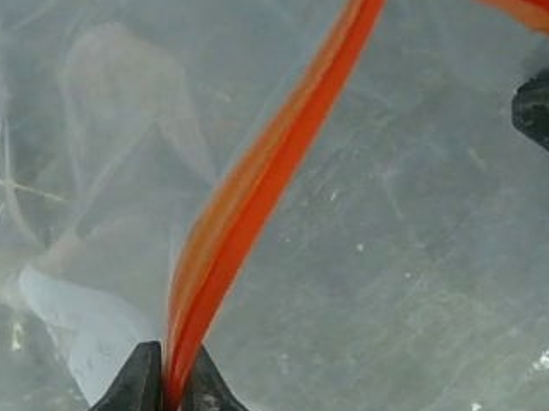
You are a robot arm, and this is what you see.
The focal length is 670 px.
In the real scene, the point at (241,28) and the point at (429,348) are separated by 0.17m, point to point.
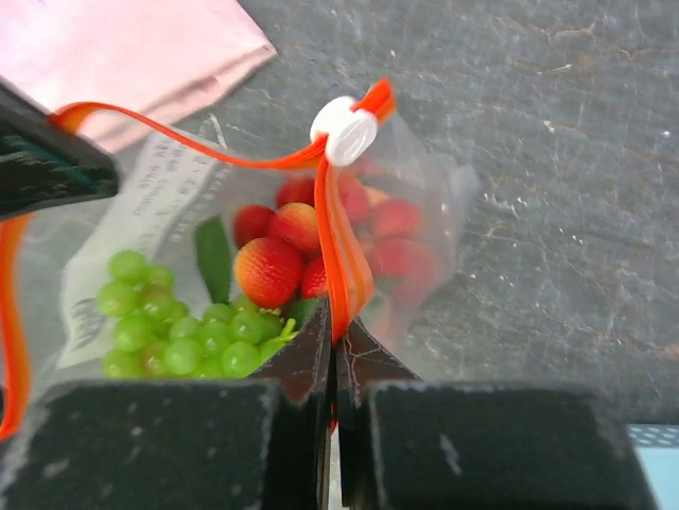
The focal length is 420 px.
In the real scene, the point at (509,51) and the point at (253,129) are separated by 0.26m, point to point.
